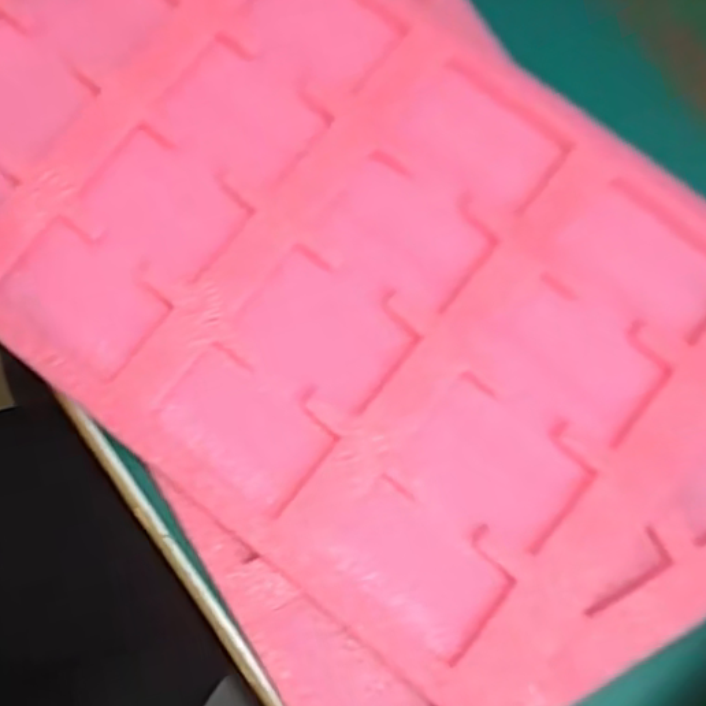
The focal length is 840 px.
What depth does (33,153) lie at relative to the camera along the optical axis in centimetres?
34.1

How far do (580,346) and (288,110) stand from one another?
15.6 cm

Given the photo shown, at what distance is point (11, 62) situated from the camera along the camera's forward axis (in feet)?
1.140

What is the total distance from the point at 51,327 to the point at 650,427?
24.4 centimetres

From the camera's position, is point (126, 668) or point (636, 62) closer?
point (636, 62)

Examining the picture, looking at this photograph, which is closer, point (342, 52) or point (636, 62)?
point (342, 52)

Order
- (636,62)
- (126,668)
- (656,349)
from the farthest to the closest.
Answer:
(126,668) → (636,62) → (656,349)

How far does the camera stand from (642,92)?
454 mm

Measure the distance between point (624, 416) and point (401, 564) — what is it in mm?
107

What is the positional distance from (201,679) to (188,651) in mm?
22

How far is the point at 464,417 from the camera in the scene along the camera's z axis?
34.9 centimetres

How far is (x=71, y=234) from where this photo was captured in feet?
1.105

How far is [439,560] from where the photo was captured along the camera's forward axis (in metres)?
0.340

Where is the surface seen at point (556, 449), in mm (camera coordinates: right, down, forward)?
(78, 39, 352)

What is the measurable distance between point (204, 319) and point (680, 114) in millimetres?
265

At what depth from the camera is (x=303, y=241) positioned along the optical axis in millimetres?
351

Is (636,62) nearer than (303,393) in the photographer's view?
No

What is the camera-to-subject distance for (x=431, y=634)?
13.14 inches

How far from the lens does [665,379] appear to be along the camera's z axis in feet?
1.194

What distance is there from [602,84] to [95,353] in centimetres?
29.5

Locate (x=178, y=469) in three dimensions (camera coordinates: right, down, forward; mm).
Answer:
(-70, 47, 328)

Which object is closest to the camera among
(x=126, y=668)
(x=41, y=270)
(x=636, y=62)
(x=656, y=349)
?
(x=41, y=270)

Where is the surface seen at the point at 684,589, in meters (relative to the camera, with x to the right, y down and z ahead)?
(0.128, 0.094, 0.361)
